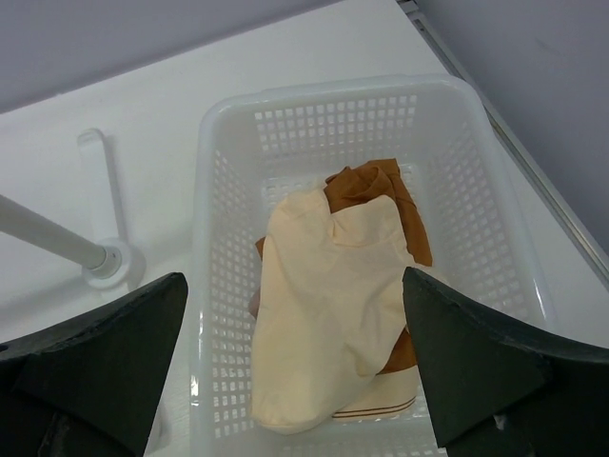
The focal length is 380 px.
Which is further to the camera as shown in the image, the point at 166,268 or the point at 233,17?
the point at 233,17

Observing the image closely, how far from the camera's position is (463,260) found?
0.357 meters

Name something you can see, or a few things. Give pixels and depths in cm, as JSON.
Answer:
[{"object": "white basket", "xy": [314, 106], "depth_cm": 37.0}]

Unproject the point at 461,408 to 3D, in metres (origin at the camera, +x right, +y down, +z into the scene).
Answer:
(0.039, 0.045, 0.094)

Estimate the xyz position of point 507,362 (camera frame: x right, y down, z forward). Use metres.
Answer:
(0.039, 0.025, 0.072)

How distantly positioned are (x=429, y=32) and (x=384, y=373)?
48.3 centimetres

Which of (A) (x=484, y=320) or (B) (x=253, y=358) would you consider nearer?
(A) (x=484, y=320)

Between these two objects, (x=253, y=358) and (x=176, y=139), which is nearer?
(x=253, y=358)

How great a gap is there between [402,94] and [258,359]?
0.916 feet

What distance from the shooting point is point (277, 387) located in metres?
0.299

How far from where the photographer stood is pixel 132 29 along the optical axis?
0.491m

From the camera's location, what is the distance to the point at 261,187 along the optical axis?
0.434m

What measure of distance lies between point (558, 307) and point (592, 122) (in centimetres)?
19.7

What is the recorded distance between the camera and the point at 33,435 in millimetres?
68

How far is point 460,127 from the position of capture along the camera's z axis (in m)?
0.357

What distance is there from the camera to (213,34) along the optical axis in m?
0.540

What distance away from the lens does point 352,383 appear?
30.6cm

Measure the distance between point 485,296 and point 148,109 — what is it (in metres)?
0.463
